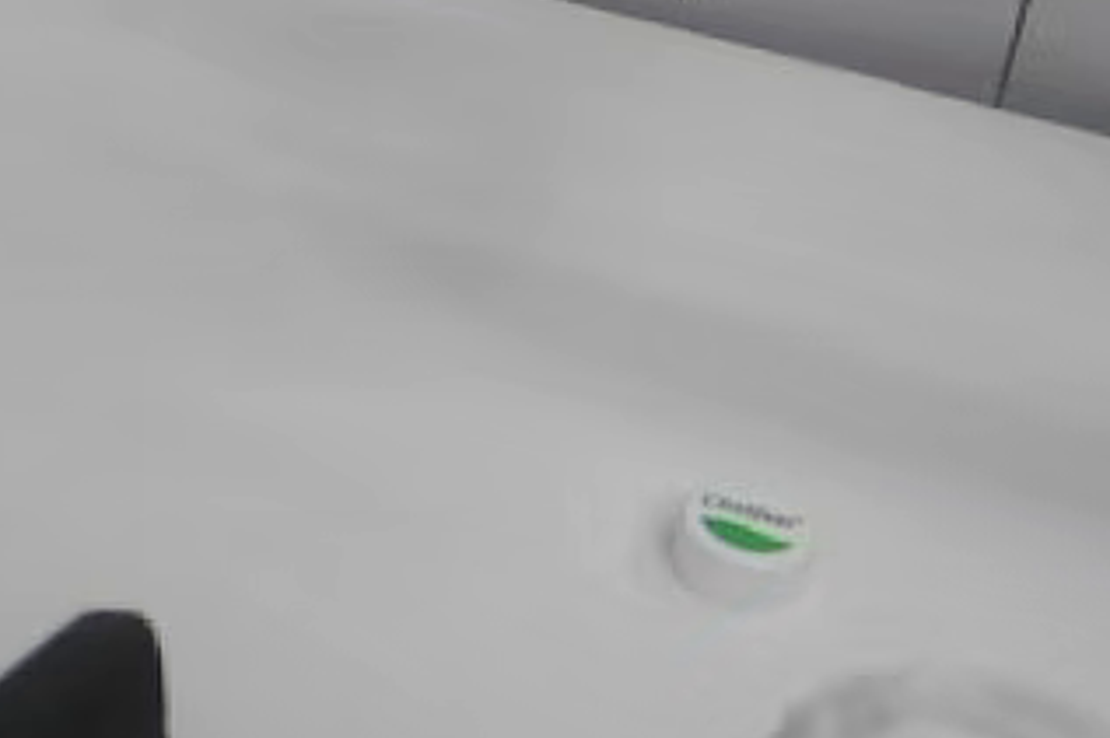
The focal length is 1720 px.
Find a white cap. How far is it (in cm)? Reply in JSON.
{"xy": [733, 547], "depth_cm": 35.5}
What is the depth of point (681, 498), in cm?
37.9
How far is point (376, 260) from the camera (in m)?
0.435
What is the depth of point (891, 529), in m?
0.386
